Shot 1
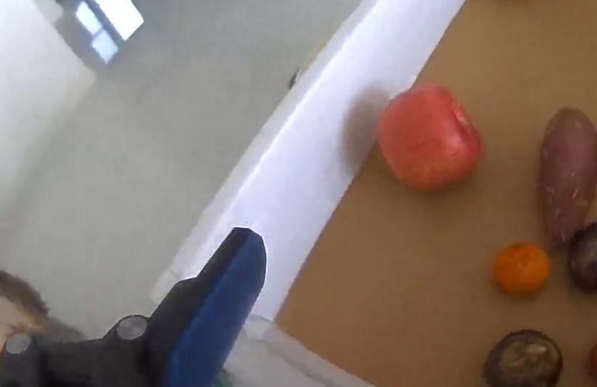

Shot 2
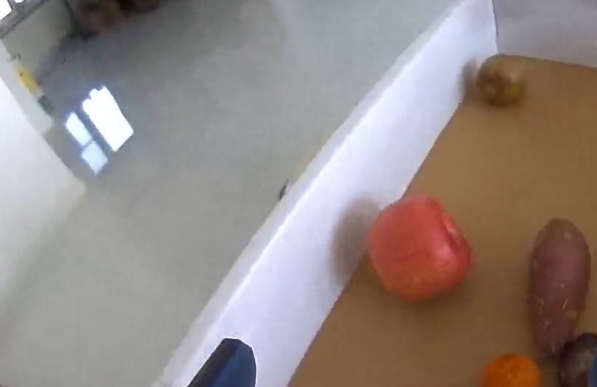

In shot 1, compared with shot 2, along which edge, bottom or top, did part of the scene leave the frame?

Top

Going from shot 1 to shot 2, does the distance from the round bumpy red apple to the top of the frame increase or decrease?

Increase

